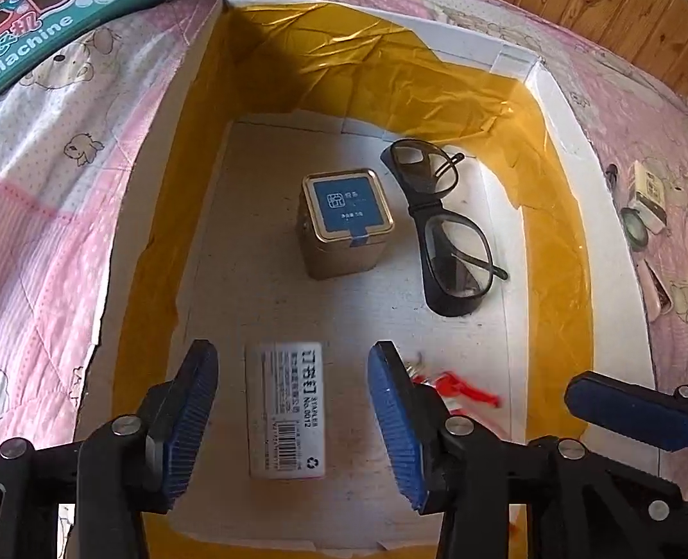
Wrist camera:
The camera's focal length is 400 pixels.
Calculate the distance from the pink cartoon-print quilt at x=23, y=224 to the spot at x=257, y=217. Give it in m.
0.183 metres

How far off is the pink cartoon-print quilt at x=23, y=224 from whoever took this picture? Give it in m.
0.220 metres

Guess how far the spot at x=33, y=171 is from the lens. Give it in m.
0.224 metres

What's the depth of the spot at x=126, y=294 in this frame? Give it in m.
0.137 metres

